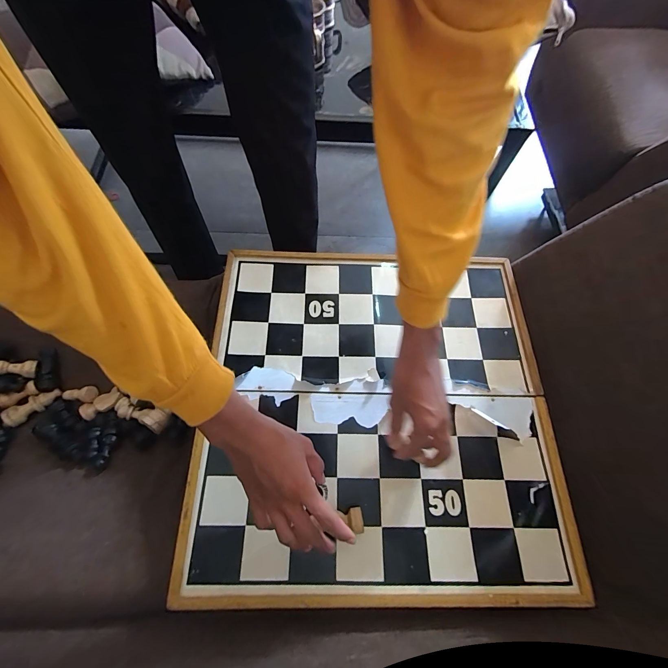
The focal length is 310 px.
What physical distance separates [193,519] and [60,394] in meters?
0.374

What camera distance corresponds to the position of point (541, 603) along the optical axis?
361mm

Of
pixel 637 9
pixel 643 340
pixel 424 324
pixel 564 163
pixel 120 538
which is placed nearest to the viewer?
pixel 424 324

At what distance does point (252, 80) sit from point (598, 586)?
2.659 ft

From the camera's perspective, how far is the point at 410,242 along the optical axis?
0.960ft

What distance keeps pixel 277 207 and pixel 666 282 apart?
2.029 feet

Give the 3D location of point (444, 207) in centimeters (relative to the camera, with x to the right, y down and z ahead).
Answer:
(9.7, -11.2, 27.4)

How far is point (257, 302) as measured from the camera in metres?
0.516

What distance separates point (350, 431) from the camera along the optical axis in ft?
1.436

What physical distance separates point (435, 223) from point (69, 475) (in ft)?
2.055

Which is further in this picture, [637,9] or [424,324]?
[637,9]

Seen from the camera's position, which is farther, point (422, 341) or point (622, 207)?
point (622, 207)

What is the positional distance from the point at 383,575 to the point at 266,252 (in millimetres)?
499

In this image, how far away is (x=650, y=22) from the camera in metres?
1.079

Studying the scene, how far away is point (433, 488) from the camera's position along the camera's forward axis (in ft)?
1.363

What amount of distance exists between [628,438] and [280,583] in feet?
1.467

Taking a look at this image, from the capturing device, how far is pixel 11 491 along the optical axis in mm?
466

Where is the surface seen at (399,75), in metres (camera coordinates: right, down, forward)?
(0.049, -0.193, 0.233)

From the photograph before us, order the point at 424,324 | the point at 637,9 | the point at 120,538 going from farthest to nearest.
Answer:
the point at 637,9 > the point at 120,538 > the point at 424,324

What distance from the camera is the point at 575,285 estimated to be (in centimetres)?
46.0

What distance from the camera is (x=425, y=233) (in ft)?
0.937

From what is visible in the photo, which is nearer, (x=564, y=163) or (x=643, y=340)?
(x=643, y=340)

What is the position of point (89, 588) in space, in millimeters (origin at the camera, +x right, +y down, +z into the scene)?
(-291, 303, 371)
